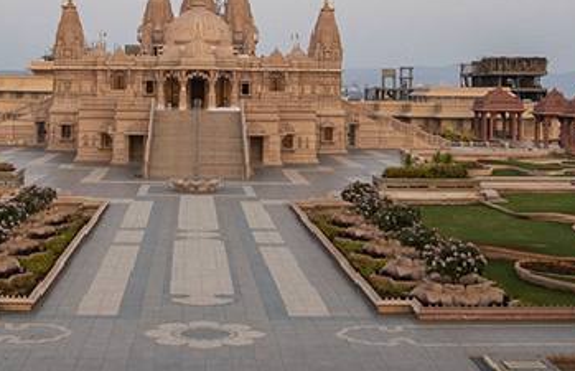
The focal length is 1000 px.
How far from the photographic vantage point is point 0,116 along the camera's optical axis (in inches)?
3017

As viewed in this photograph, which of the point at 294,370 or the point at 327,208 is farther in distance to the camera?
the point at 327,208

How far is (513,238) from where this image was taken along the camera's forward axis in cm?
3592

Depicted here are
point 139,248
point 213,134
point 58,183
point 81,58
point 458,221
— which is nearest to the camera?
point 139,248

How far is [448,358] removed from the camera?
64.8 feet

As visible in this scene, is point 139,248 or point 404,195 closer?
point 139,248

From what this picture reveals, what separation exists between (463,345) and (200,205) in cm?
2317

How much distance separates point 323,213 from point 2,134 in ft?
141

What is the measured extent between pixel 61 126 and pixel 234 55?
576 inches

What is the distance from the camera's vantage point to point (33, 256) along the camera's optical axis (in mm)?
28118

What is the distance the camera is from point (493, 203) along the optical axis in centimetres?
4639

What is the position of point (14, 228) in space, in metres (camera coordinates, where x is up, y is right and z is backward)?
(-1.40, -8.80, -31.59)

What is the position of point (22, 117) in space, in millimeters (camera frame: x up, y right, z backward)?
(5211, -20589, -75800)

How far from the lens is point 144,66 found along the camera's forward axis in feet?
241

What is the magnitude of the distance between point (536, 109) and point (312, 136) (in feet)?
66.8

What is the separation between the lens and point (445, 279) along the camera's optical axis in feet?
79.7

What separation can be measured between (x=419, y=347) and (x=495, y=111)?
61.5 meters

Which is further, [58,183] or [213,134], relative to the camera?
[213,134]

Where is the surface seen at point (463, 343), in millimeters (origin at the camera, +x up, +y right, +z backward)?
(-3190, 3547, -20836)

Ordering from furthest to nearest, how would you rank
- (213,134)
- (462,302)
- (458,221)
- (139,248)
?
(213,134), (458,221), (139,248), (462,302)

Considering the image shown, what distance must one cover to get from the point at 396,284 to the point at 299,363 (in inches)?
276

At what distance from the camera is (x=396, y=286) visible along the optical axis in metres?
25.4

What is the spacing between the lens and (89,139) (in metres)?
63.2
